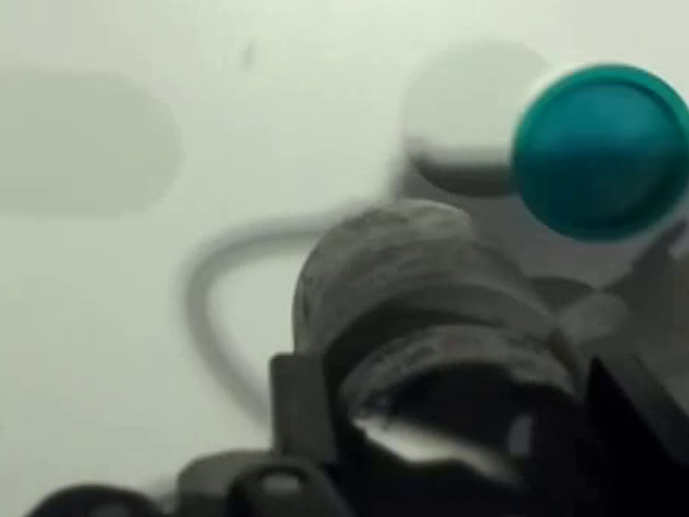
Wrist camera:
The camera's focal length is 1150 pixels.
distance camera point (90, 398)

~42.8 cm

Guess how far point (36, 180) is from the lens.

~41.0 cm

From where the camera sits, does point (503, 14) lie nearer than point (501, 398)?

No

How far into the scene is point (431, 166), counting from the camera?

~39.5 cm

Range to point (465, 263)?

~18.9 cm

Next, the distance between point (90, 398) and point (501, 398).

~30.1 cm

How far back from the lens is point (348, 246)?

~21.6 cm

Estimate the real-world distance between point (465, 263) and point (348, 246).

~3.3 cm

